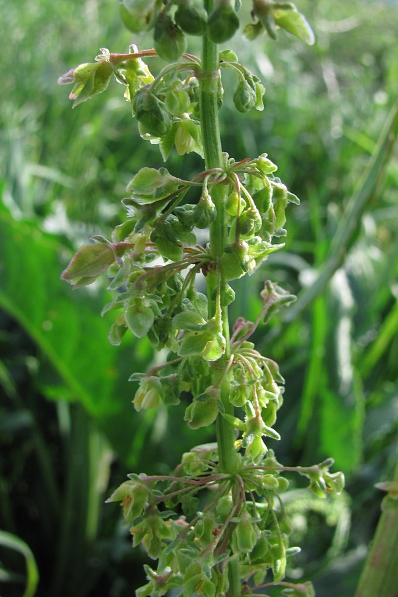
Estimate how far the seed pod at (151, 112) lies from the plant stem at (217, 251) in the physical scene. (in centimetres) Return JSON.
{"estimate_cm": 1.8}
